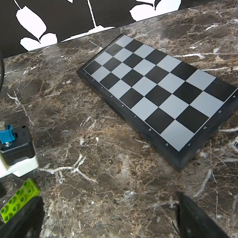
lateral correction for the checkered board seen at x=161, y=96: right
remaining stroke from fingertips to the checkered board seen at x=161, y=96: 19.1 centimeters
